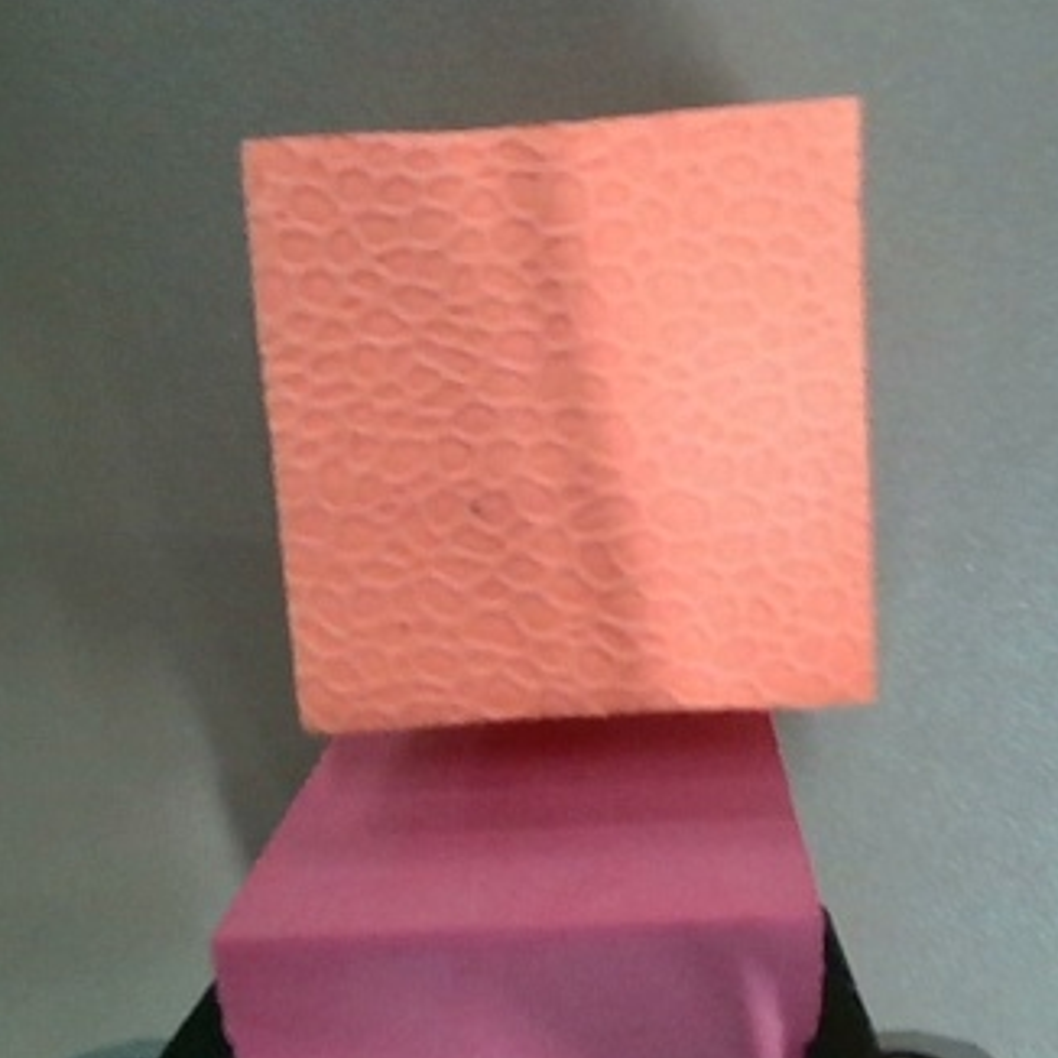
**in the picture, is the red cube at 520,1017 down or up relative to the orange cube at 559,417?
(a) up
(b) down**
(b)

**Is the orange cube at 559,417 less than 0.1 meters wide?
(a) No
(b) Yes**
(b)

